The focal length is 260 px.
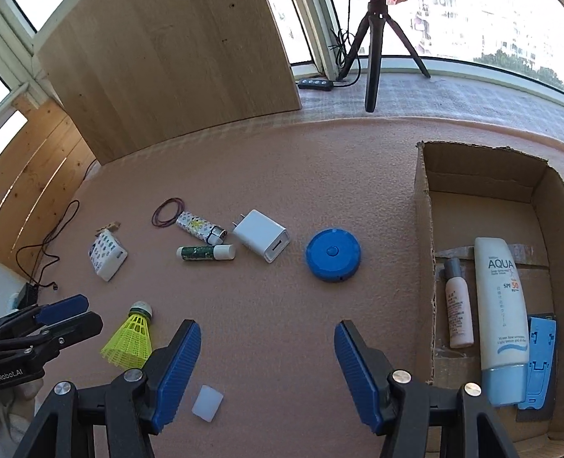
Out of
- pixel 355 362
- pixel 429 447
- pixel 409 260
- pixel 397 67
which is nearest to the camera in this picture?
pixel 355 362

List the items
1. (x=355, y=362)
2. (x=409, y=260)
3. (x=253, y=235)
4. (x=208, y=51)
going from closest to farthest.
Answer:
(x=355, y=362) < (x=409, y=260) < (x=253, y=235) < (x=208, y=51)

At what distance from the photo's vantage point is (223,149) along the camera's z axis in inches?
15.42

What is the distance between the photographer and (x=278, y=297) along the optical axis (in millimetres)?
231

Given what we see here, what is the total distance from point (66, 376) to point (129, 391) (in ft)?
1.233

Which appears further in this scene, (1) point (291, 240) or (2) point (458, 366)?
(1) point (291, 240)

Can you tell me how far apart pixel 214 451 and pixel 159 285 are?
0.196 metres

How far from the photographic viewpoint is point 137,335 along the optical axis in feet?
0.697

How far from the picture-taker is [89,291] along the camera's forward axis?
0.317 m

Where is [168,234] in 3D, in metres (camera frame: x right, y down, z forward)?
(-0.151, 0.005, 0.322)

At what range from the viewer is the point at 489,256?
164 mm

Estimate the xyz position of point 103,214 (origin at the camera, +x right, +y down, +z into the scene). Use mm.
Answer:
(-347, -38, 421)

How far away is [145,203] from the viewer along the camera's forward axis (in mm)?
383

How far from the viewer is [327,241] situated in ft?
0.765

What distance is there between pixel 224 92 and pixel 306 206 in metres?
0.271

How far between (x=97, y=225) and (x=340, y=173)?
1.440ft

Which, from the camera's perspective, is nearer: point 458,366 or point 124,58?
point 458,366

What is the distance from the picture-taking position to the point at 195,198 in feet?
1.131

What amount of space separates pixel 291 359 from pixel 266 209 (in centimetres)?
16.5

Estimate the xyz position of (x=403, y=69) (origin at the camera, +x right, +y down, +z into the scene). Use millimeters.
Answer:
(239, -318, 396)

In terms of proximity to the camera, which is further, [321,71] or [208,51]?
[321,71]

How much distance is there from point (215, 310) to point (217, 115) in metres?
0.351

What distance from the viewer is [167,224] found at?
331 millimetres
